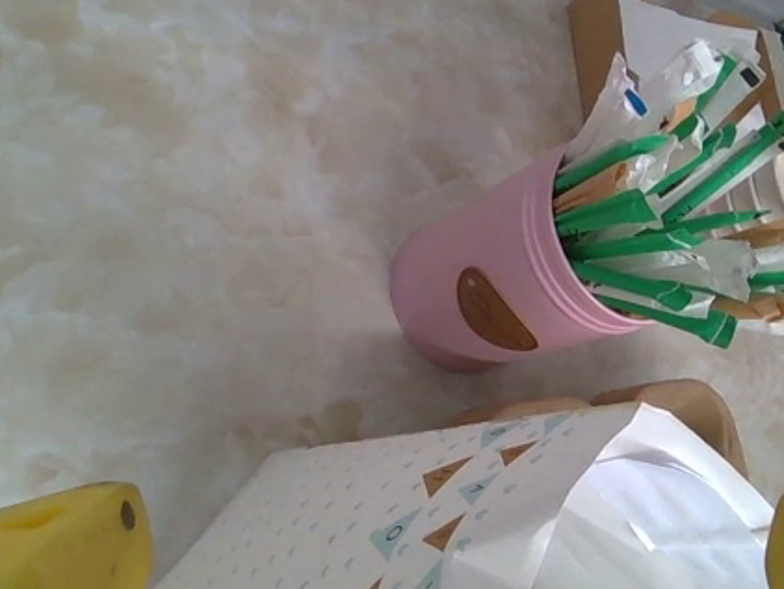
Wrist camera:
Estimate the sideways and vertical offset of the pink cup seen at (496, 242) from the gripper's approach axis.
1.9 cm right / 8.6 cm down
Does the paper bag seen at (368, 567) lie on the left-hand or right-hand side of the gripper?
left
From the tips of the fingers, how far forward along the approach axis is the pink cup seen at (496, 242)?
27.2 cm
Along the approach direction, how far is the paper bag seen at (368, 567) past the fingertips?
6.5 cm
